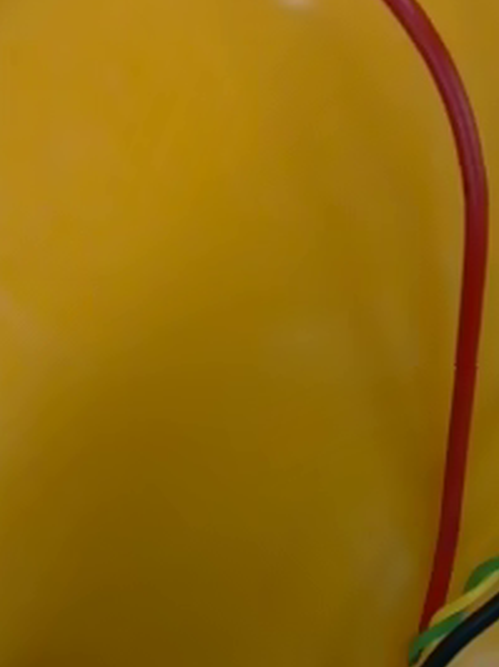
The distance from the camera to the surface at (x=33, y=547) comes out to 10 centimetres.
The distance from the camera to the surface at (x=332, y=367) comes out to 9 centimetres.
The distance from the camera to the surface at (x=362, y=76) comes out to 9 centimetres.
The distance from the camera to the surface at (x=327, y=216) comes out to 9 centimetres.
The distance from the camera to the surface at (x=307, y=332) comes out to 9 centimetres.
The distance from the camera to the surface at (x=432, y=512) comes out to 10 centimetres.
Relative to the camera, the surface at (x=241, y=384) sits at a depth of 9 centimetres.
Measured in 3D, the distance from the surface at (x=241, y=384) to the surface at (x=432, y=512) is 2 centimetres.
